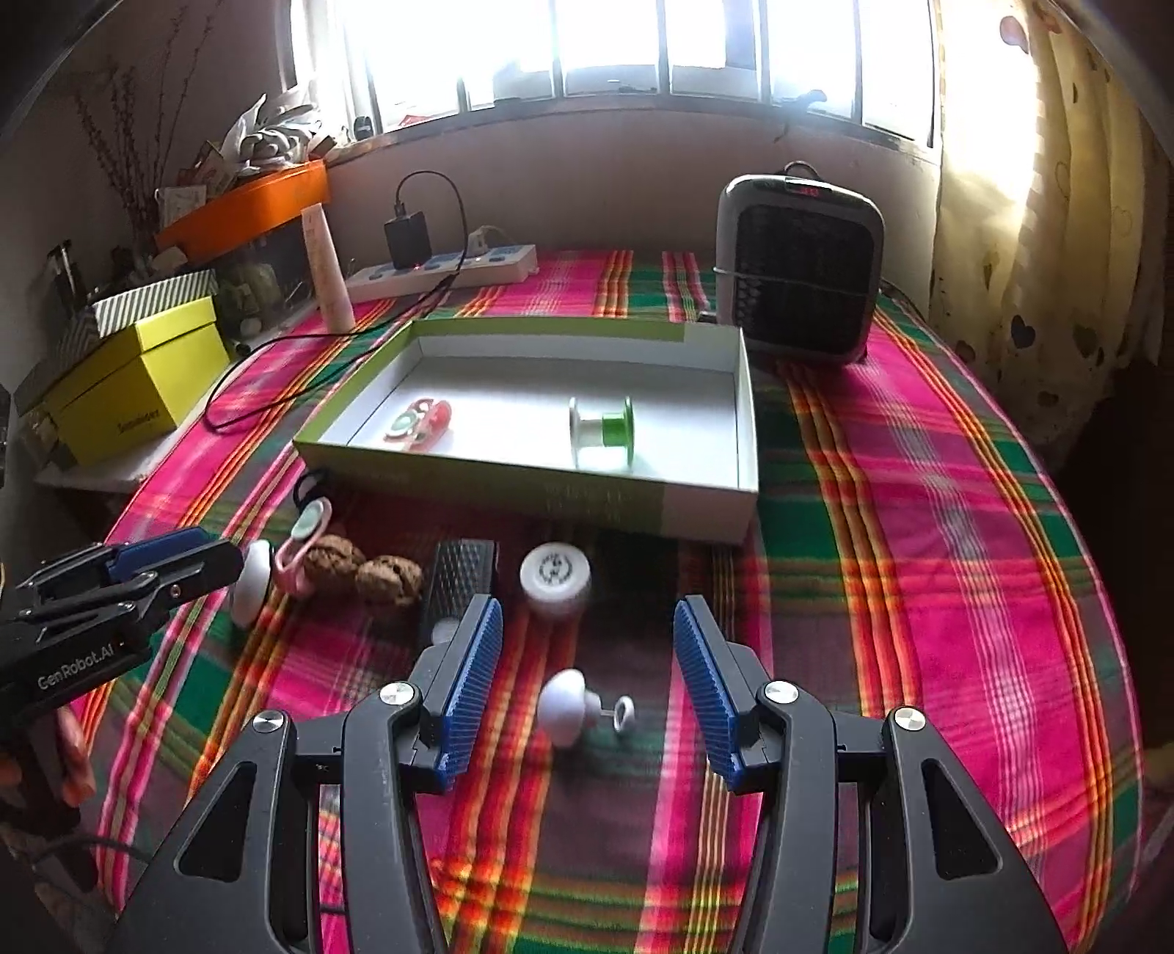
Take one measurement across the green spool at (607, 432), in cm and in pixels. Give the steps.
True size ≈ 3.0 cm
Edge pixels: (570, 433), (634, 432)
Size in the image = sqrt((634 - 570)^2 + (433 - 432)^2) = 64 px
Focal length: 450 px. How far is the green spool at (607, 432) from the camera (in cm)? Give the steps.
Depth = focal length * true size / size in the image = 450 * 3.0 / 64 = 21.1 cm
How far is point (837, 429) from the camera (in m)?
0.24
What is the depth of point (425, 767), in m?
0.06
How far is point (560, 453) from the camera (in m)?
0.24
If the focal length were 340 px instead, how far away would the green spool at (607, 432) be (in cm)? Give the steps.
Depth = focal length * true size / size in the image = 340 * 3.0 / 64 = 15.9 cm
